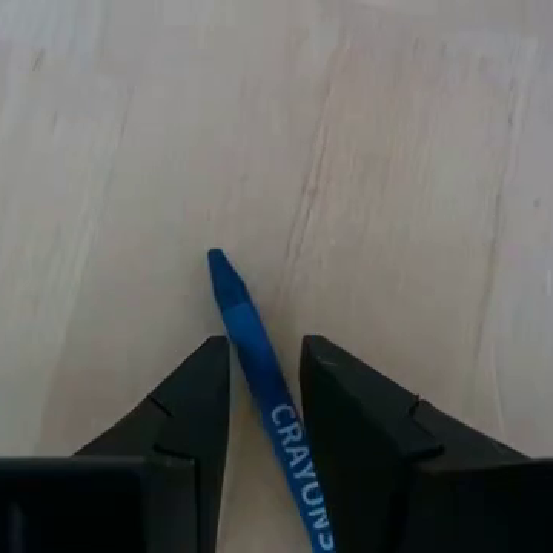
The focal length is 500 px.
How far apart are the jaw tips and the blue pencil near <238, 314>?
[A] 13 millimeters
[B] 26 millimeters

A

